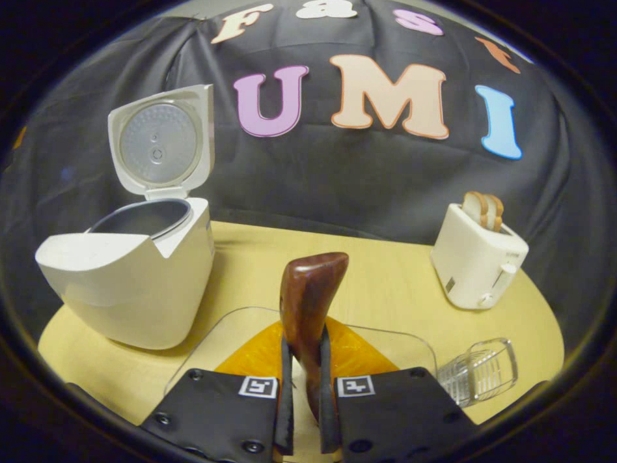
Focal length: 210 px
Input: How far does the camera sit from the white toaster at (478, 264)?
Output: approximately 27.1 cm
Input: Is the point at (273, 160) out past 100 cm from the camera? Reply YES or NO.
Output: NO
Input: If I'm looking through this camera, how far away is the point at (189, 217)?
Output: approximately 26.8 cm
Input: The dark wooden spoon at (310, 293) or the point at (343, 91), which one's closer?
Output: the dark wooden spoon at (310, 293)
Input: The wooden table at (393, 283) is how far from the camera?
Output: approximately 39.8 cm
